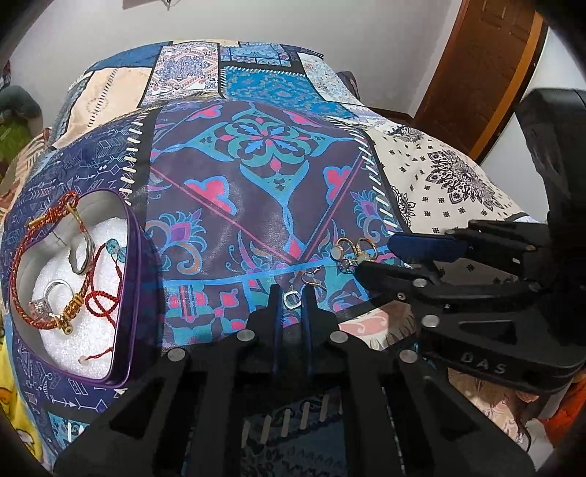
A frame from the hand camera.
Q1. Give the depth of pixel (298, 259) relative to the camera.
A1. about 0.137 metres

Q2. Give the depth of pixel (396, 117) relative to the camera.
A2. about 1.754 metres

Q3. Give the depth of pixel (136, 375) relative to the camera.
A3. about 0.060 metres

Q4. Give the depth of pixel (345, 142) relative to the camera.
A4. about 0.186 metres

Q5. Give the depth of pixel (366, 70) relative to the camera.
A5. about 1.279 metres

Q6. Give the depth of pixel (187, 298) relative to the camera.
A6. about 0.104 metres

